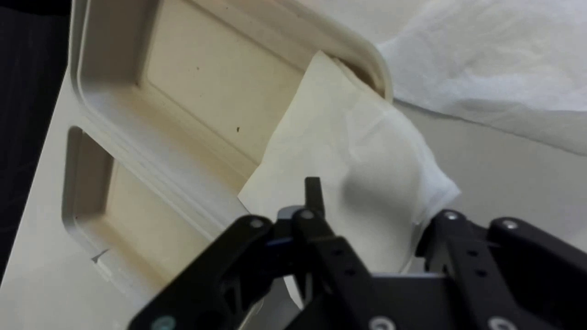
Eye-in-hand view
Nearer to camera: the spot at pixel 101,219, or the napkin at 293,151?
Answer: the napkin at 293,151
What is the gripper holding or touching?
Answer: a white napkin
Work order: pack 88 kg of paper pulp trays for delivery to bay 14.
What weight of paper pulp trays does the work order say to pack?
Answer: The work order says to pack 88 kg of paper pulp trays.
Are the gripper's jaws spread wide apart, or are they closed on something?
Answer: The gripper looks closed on something.
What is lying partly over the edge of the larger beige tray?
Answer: a white napkin
Find the real distance, not the image one, between the napkin at 293,151 and the spot at pixel 339,184. Measure in metres.
Answer: 0.047 m
